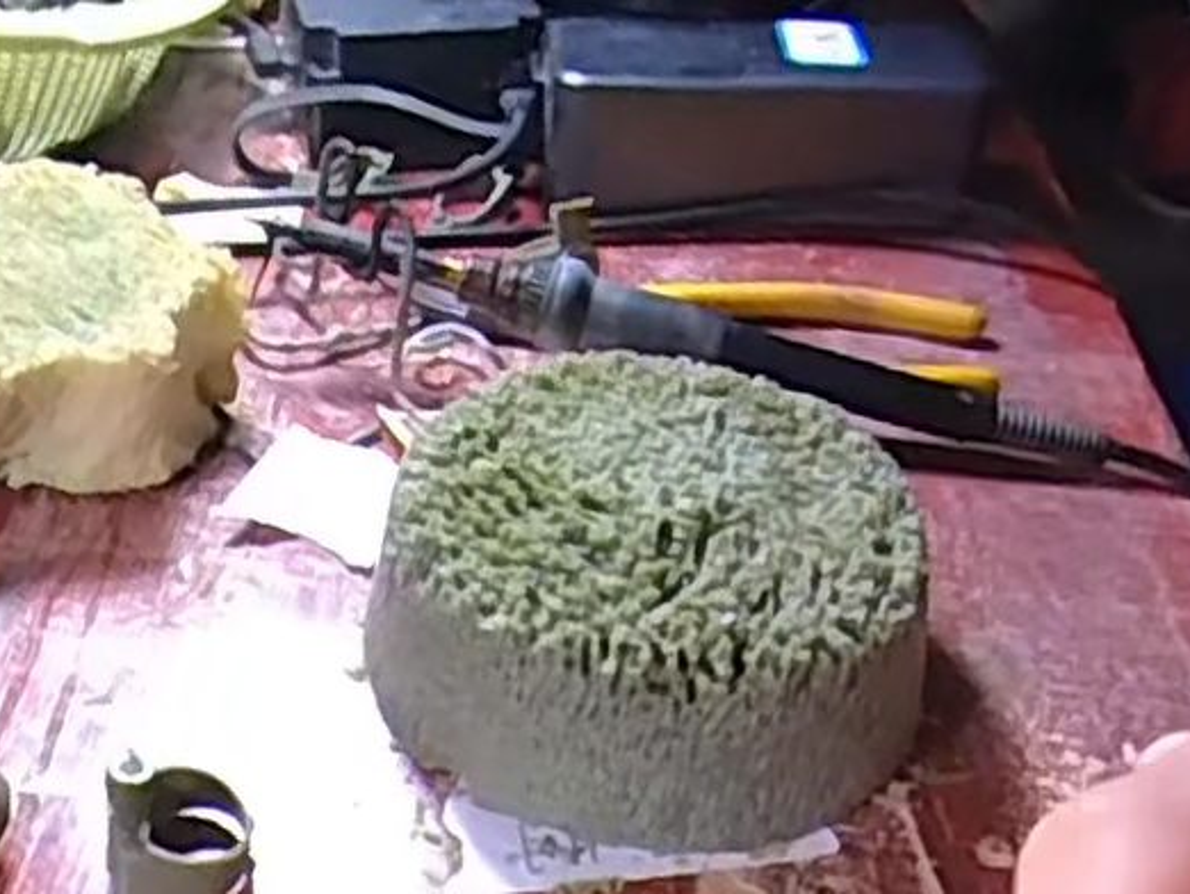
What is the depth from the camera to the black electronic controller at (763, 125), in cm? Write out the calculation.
Edges: (543, 114), (982, 114)
Real size across the view ≈ 13.5 cm
Apparent size = 982 − 543 = 439 px
Focal length ≈ 1520 px
Depth = focal length × real size / apparent size = 1520 × 13.5 / 439 = 46.7 cm
